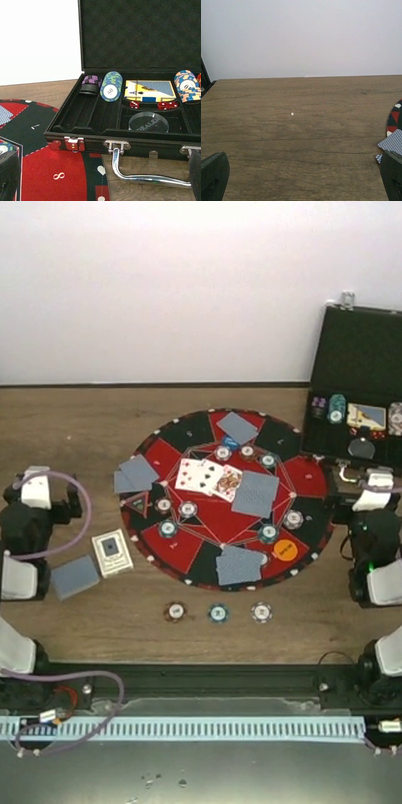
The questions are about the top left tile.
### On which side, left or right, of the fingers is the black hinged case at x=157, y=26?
Right.

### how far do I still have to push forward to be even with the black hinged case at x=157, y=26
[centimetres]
32 centimetres.

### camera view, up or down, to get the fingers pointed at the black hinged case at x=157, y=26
Up.

